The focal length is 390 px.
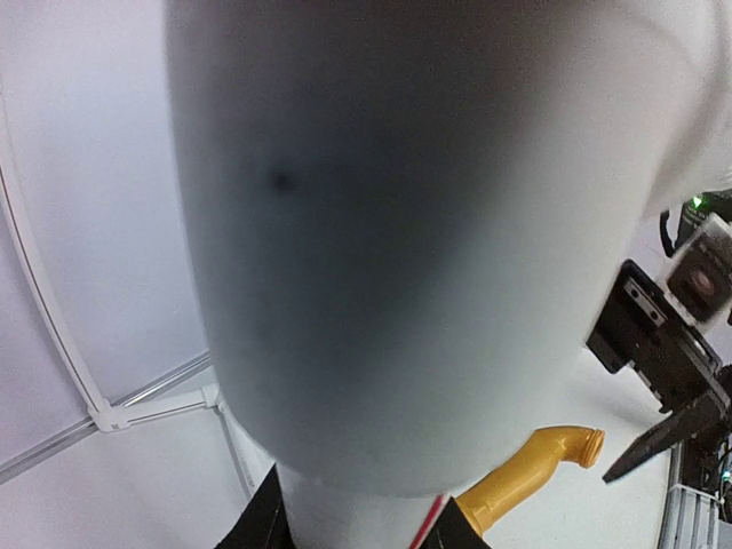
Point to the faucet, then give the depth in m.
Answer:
(528, 471), 0.144 m

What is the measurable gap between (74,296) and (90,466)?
228 millimetres

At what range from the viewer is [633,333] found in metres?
0.212

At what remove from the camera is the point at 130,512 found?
34.7cm

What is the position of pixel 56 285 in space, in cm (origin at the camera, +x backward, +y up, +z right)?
(-39.1, -2.3, -37.8)

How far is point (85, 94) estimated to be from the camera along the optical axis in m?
0.345

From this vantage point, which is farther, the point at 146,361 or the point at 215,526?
the point at 146,361

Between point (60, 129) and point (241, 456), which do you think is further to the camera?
point (241, 456)

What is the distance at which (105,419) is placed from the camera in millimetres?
450

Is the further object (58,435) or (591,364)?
(591,364)

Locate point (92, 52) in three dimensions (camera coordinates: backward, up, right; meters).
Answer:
(-0.330, 0.248, -0.305)

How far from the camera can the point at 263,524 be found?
0.062 meters

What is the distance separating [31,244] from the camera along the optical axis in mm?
348

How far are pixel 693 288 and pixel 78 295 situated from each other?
602mm

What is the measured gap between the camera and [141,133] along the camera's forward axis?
0.425 metres

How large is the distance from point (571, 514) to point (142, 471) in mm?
551

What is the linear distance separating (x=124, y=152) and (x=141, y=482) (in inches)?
16.35

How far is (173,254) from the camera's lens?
0.526 meters
